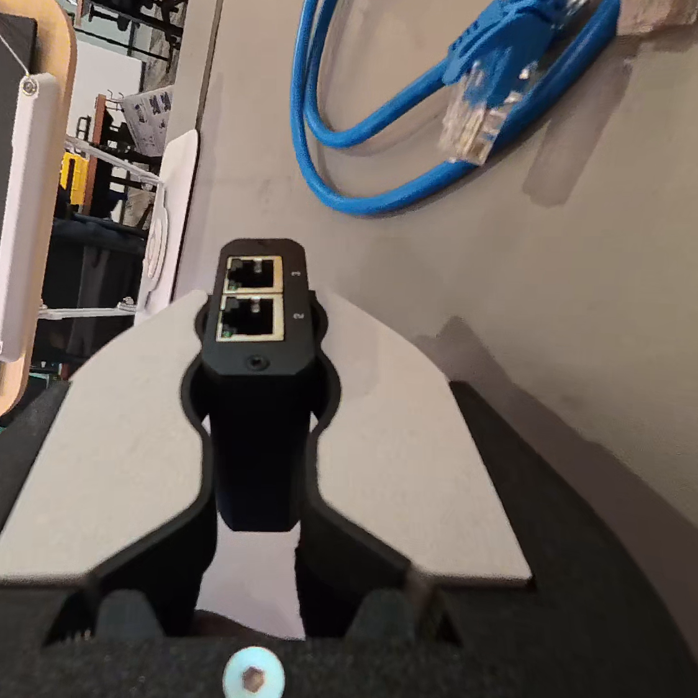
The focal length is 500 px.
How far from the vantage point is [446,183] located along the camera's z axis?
14.4cm

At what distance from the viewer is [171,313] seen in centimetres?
10.8

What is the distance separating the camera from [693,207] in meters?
0.098

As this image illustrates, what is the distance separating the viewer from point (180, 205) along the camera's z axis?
16.63 inches

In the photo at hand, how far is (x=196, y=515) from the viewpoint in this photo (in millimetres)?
68

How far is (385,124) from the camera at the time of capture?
16.3cm

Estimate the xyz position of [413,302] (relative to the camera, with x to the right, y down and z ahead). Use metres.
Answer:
(0.017, -0.015, 0.154)

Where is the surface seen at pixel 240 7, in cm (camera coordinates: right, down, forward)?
(-8.4, -25.2, 35.0)

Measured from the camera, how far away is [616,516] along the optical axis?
102 millimetres

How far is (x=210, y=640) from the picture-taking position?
5.2cm

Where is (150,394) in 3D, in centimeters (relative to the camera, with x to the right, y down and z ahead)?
(-3.7, 0.8, 8.6)

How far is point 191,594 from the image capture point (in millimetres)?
93
